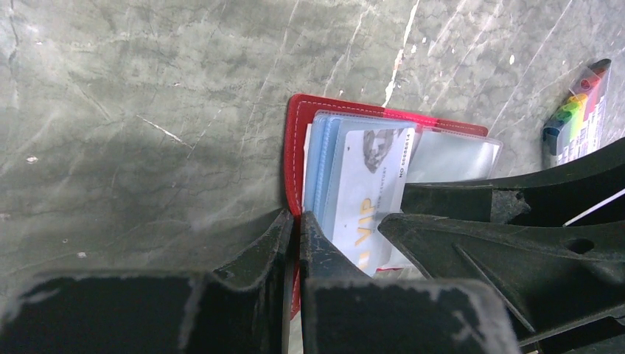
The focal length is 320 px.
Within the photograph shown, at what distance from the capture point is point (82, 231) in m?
0.107

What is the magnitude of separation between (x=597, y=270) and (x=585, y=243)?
0.033 feet

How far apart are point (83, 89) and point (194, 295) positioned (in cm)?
9.1

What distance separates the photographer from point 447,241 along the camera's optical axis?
150 mm

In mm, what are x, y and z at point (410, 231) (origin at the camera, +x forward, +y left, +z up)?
(157, -49, -26)

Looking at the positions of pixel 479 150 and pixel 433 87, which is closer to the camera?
pixel 433 87

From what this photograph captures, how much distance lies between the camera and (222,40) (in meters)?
0.112

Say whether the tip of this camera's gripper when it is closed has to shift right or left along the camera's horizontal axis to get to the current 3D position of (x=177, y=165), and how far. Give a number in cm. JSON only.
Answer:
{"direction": "left", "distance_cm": 4.4}

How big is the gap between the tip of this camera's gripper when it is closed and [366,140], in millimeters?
51

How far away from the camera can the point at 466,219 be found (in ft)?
0.585

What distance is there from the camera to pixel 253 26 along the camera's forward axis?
0.382ft

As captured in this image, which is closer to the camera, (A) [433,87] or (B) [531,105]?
(A) [433,87]

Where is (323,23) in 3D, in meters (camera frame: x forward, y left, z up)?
(0.132, -0.005, 0.065)

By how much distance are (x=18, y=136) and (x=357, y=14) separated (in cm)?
13.0

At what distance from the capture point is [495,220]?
0.566 feet

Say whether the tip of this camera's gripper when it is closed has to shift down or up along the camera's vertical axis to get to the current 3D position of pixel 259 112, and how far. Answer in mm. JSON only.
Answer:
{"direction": "up", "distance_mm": 44}

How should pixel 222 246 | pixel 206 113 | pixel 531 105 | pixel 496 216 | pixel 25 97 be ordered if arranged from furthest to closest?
pixel 531 105 → pixel 496 216 → pixel 222 246 → pixel 206 113 → pixel 25 97

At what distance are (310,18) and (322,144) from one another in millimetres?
53

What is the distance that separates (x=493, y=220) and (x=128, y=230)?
176 mm

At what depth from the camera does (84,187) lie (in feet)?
0.337

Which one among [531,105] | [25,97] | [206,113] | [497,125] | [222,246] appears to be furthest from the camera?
[531,105]

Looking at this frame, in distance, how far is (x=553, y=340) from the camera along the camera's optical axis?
14.0 centimetres

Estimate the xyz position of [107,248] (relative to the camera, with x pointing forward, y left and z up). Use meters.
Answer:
(0.113, 0.073, -0.025)

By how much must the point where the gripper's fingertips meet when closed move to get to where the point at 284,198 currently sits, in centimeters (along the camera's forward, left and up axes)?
(0.3, 0.7, 0.8)

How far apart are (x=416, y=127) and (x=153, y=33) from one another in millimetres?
138

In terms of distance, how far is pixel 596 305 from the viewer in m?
0.122

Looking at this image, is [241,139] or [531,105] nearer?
[241,139]
